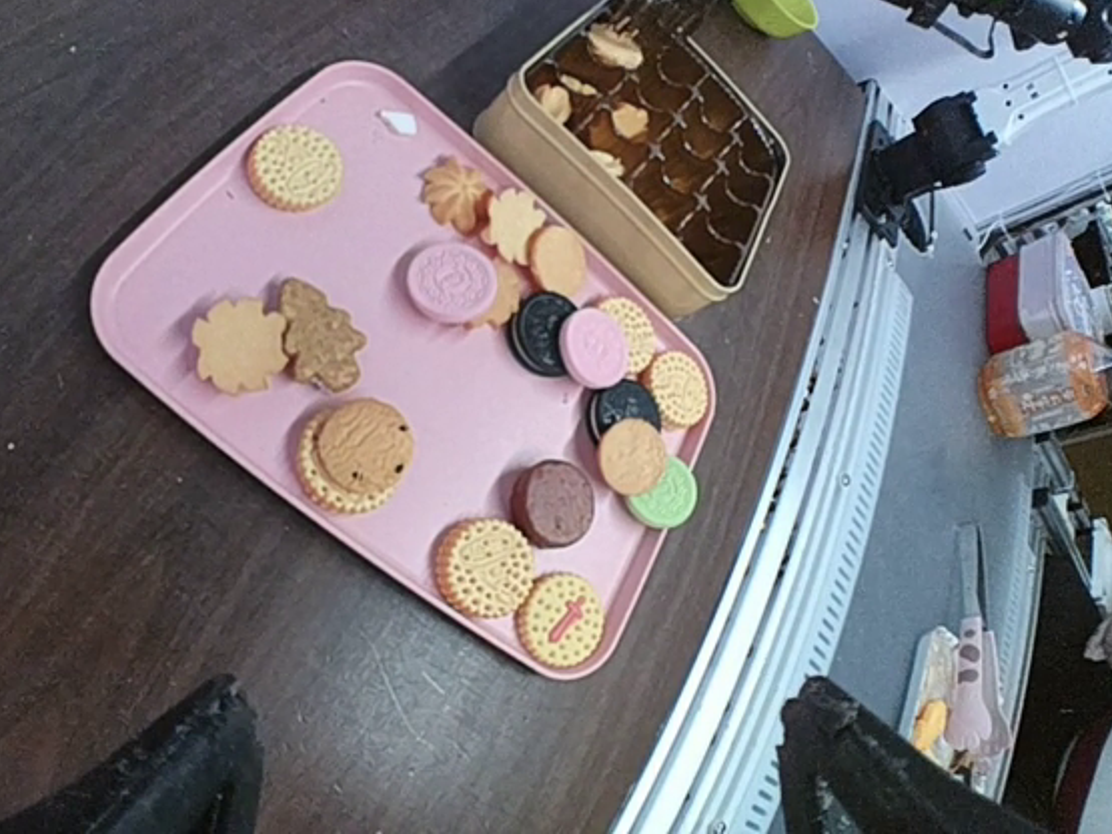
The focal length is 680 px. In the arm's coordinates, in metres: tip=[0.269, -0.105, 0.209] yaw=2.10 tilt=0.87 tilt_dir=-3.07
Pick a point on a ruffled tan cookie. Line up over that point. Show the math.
Ruffled tan cookie: at (453, 193)
Where the gripper would land: (294, 634)
Offset right in the image ≈ 0.061 m
Offset up in the image ≈ 0.227 m
Image right, in the arm's axes = (cos(yaw), sin(yaw)) = (cos(2.10), sin(2.10)) = (-0.505, 0.863)
Image up, in the arm's axes = (-sin(yaw), cos(yaw)) = (-0.863, -0.505)
Move = offset right × image right + offset up × image up = 0.061 × (-0.505, 0.863) + 0.227 × (-0.863, -0.505) = (-0.227, -0.062) m
Target = tip + move = (0.269, -0.105) + (-0.227, -0.062) = (0.042, -0.167) m
Length of the move = √((-0.227)² + (-0.062)²) = 0.235 m
Already lined up (within 0.02 m)? 0.235 ≥ 0.02, so no
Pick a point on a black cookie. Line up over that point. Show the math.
Black cookie: at (624, 401)
Where the gripper would land: (294, 634)
Offset right in the image ≈ 0.168 m
Offset up in the image ≈ 0.127 m
Image right, in the arm's axes = (cos(yaw), sin(yaw)) = (cos(2.10), sin(2.10)) = (-0.505, 0.863)
Image up, in the arm's axes = (-sin(yaw), cos(yaw)) = (-0.863, -0.505)
Move = offset right × image right + offset up × image up = 0.168 × (-0.505, 0.863) + 0.127 × (-0.863, -0.505) = (-0.194, 0.081) m
Target = tip + move = (0.269, -0.105) + (-0.194, 0.081) = (0.075, -0.024) m
Length of the move = √((-0.194)² + 0.081²) = 0.210 m
Already lined up (within 0.02 m)? 0.210 ≥ 0.02, so no
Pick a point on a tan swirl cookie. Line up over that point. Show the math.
Tan swirl cookie: at (237, 337)
Where the gripper would land: (294, 634)
Offset right in the image ≈ -0.038 m
Offset up in the image ≈ 0.123 m
Image right, in the arm's axes = (cos(yaw), sin(yaw)) = (cos(2.10), sin(2.10)) = (-0.505, 0.863)
Image up, in the arm's axes = (-sin(yaw), cos(yaw)) = (-0.863, -0.505)
Move = offset right × image right + offset up × image up = -0.038 × (-0.505, 0.863) + 0.123 × (-0.863, -0.505) = (-0.087, -0.095) m
Target = tip + move = (0.269, -0.105) + (-0.087, -0.095) = (0.182, -0.200) m
Length of the move = √((-0.087)² + (-0.095)²) = 0.129 m
Already lined up (within 0.02 m)? 0.129 ≥ 0.02, so no
